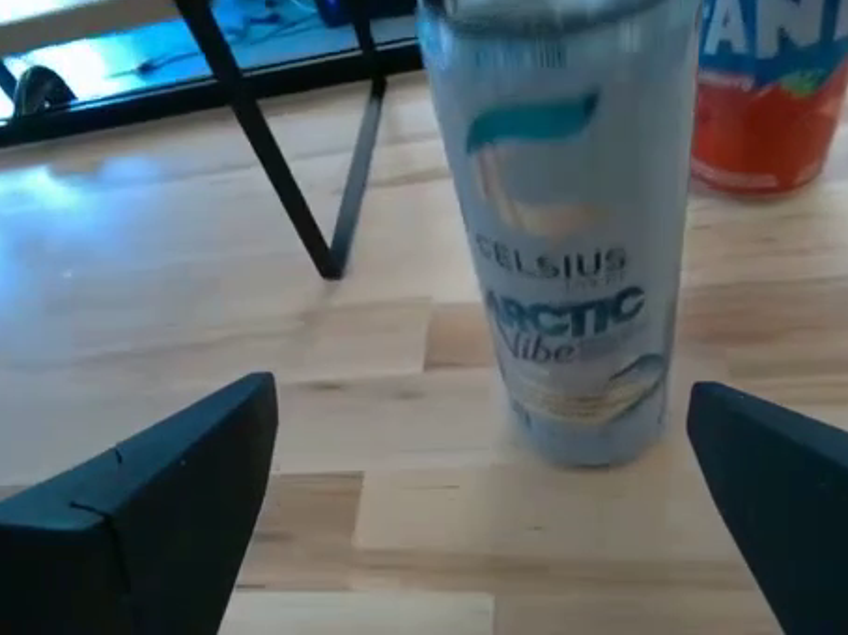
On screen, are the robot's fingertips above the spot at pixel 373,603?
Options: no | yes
yes
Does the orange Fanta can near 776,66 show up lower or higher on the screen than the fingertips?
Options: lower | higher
higher
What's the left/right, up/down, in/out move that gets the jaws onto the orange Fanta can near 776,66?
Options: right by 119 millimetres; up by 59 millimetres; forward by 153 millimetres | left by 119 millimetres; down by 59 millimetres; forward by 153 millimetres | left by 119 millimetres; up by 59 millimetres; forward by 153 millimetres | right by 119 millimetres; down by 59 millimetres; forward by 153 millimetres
right by 119 millimetres; up by 59 millimetres; forward by 153 millimetres
